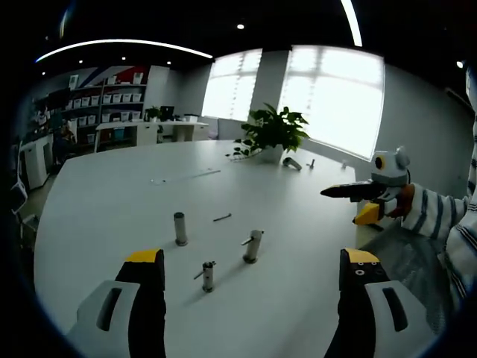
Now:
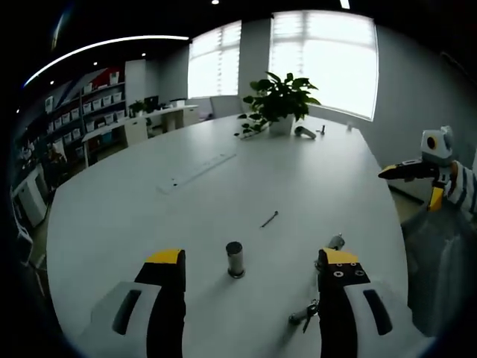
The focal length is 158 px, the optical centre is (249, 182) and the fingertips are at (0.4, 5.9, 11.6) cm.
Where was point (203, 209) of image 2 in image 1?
[177, 202]
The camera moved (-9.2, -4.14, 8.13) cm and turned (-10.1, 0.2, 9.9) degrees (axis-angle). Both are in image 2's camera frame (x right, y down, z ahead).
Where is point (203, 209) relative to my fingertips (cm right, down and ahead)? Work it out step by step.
In image 1: (177, 202)
Lens distortion: too large to triangulate
Depth by eye: about 31.1 cm
Right of the camera: about -9.6 cm
Down from the camera: about 5.6 cm
From the fingertips = (right, down, depth) - fingertips = (-9.6, 5.6, 31.1) - (0.4, 5.9, 11.6) = (-10.0, -0.3, 19.5) cm
Between the fingers? no
